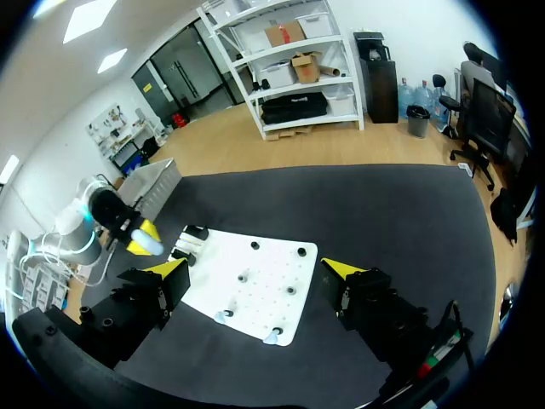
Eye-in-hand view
The case at (152,247) and the spot at pixel (246,118) are 2.88 m apart.
Between the spot at pixel (271,345) and the spot at pixel (246,118), the one that lies farther from the camera is the spot at pixel (246,118).
Depth-wise, of the spot at pixel (318,56) and the case at (152,247), the nearer is the case at (152,247).
The z-distance from the camera to the spot at pixel (341,77) is 1.25 m.
The spot at pixel (219,290) appears at a camera distance of 0.27 m.
The spot at pixel (149,128) has a depth from the camera of 3.77 m.
Judging by eye, the spot at pixel (224,83) is 3.20 m from the camera.
